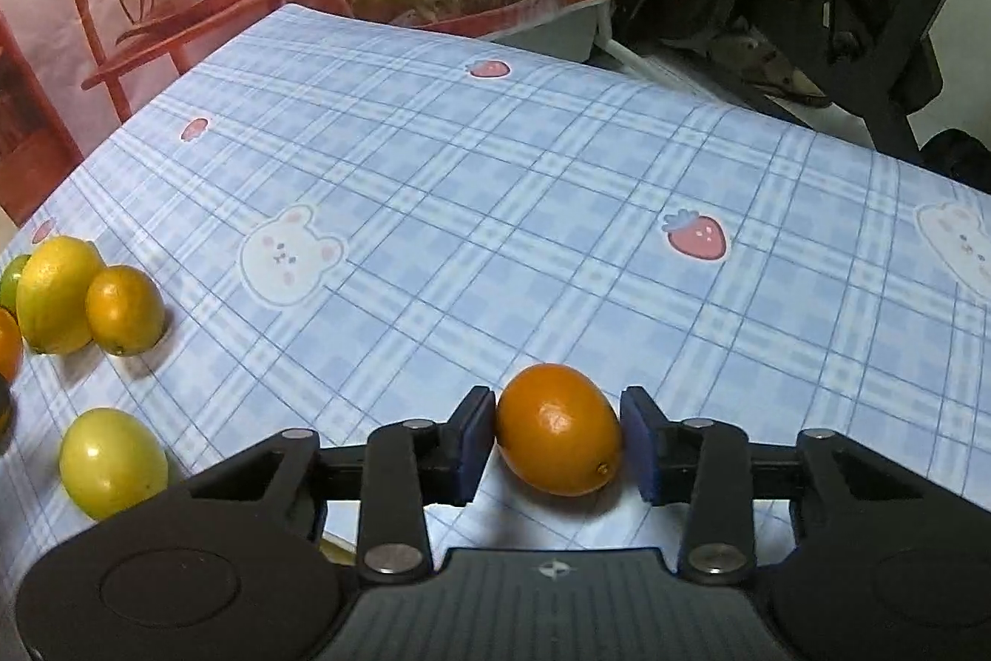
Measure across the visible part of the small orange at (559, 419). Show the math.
Physical span ~ 3.3 cm
Edges: (559, 364), (559, 497)
Span in pixels = 497 - 364 = 133 px
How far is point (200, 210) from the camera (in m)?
0.256
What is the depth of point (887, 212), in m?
0.222
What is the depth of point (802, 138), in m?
0.260
